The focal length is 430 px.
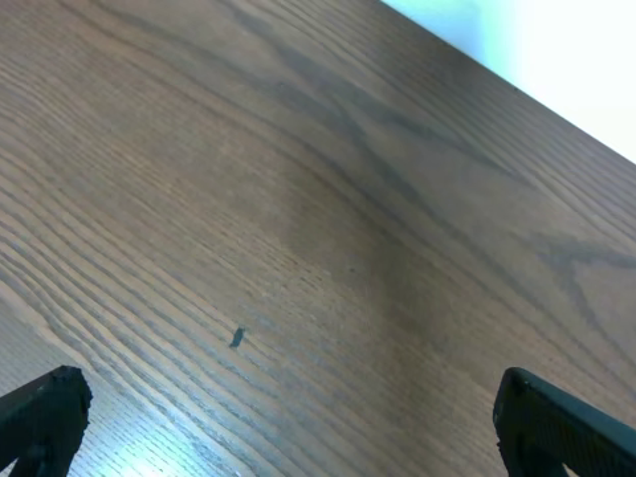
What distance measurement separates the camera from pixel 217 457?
0.275m

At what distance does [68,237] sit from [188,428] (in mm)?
156

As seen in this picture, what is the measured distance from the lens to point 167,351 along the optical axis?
0.930ft

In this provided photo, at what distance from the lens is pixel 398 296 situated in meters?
0.310

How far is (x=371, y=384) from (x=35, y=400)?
24.9cm

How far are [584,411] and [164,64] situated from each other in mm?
339

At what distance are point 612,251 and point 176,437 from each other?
0.339 metres

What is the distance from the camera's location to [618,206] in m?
0.342

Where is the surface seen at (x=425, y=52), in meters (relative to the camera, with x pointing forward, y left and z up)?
(0.351, -0.085, 0.149)

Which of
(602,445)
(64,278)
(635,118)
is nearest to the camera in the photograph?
(602,445)

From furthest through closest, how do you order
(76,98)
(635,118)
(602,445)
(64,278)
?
1. (635,118)
2. (76,98)
3. (64,278)
4. (602,445)

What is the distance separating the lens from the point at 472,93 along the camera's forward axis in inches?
13.69

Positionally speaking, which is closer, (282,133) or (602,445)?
(602,445)

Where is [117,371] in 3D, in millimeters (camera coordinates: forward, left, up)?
(277, 135, -89)

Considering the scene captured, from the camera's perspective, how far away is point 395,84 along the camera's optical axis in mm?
342

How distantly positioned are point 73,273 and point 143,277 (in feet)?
0.160

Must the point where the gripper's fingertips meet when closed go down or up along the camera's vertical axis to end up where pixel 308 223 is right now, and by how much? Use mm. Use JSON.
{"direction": "up", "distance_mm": 45}

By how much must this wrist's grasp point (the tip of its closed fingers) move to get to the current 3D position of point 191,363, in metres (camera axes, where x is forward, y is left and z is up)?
(0.189, 0.077, -0.051)

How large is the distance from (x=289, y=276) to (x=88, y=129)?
0.186 meters

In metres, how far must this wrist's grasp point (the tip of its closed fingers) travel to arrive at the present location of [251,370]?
0.204

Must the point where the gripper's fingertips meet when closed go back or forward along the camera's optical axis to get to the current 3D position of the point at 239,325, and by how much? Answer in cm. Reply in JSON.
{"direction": "forward", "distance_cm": 19.8}

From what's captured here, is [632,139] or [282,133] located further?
[632,139]

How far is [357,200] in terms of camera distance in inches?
12.61

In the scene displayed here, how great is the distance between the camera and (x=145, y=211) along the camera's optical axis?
11.83 inches

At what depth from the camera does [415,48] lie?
0.350 metres

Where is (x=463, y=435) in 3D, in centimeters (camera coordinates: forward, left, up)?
(29.6, -9.7, -13.3)

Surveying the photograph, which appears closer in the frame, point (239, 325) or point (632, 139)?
point (239, 325)
